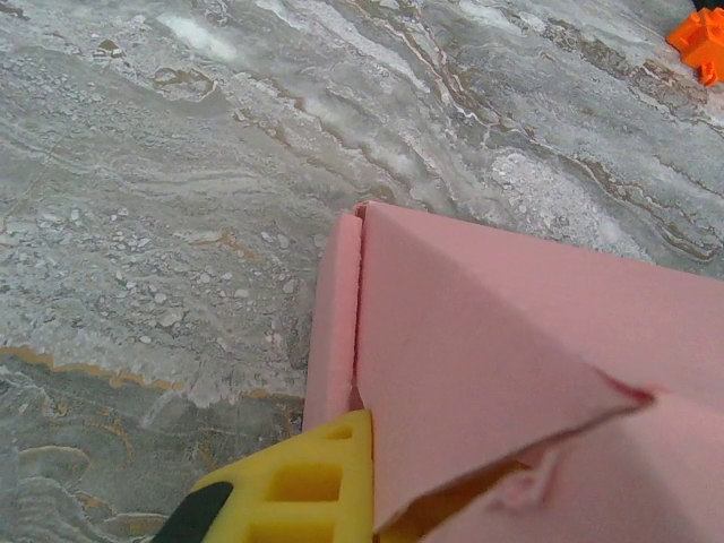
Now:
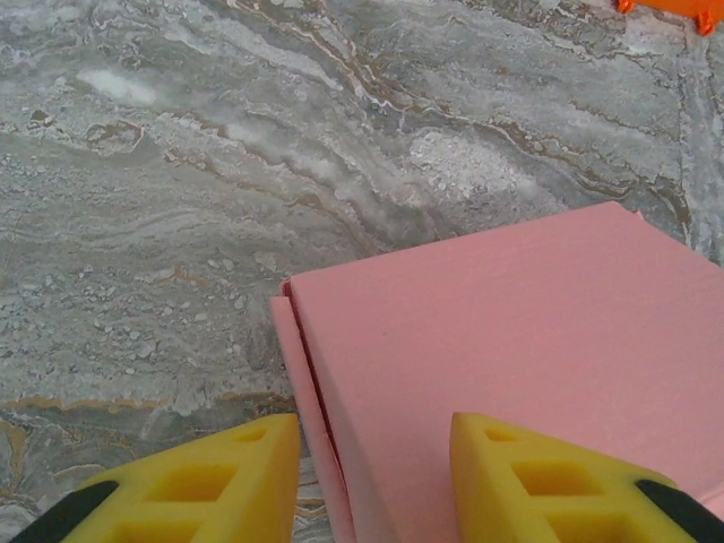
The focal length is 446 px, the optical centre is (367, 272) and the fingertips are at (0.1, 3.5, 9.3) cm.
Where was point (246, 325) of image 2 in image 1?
[292, 313]
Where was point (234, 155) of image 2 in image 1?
[308, 130]
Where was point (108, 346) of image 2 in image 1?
[125, 305]
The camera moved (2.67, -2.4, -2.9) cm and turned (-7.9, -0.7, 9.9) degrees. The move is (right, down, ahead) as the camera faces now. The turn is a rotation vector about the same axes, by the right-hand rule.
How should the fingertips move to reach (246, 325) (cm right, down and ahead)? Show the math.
Match in image 1: (292, 313)
Lens distortion: small
Corrected for the turn = (292, 313) rotated by (7.9, 0.7, -9.9) degrees = (301, 263)
Parallax in y = 263 - 325 = -62 px
Pixels from centre = 263 - 272 = -9 px
Depth = (focal length * move down - pixels from centre * move ahead) / parallax = (446 * (-2.4) - (-9) * (-2.9)) / (-62) = (-1070.4 - 26.1) / (-62) = -1096.5 / (-62) = 17.7 cm
Right of the camera = (x - centre x) * depth / focal length = (246 - 367) * 17.7 / 446 = -4.8 cm
Down from the camera = (y - centre y) * depth / focal length = (325 - 272) * 17.7 / 446 = 2.1 cm
Offset = (right, down, depth) - fingertips = (-4.8, 2.1, 17.7) - (0.1, 3.5, 9.3) = (-4.9, -1.4, 8.4) cm
Between the fingers? no
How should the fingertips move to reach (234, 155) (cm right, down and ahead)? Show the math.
Match in image 1: (308, 130)
Lens distortion: small
Corrected for the turn = (308, 130) rotated by (7.9, 0.7, -9.9) degrees = (280, 72)
Parallax in y = 72 - 155 = -83 px
Pixels from centre = 72 - 272 = -200 px
Depth = (focal length * move down - pixels from centre * move ahead) / parallax = (446 * (-2.4) - (-200) * (-2.9)) / (-83) = (-1070.4 - 580) / (-83) = -1650.4 / (-83) = 19.9 cm
Right of the camera = (x - centre x) * depth / focal length = (234 - 367) * 19.9 / 446 = -5.9 cm
Down from the camera = (y - centre y) * depth / focal length = (155 - 272) * 19.9 / 446 = -5.2 cm
Offset = (right, down, depth) - fingertips = (-5.9, -5.2, 19.9) - (0.1, 3.5, 9.3) = (-6.0, -8.7, 10.6) cm
Between the fingers? no
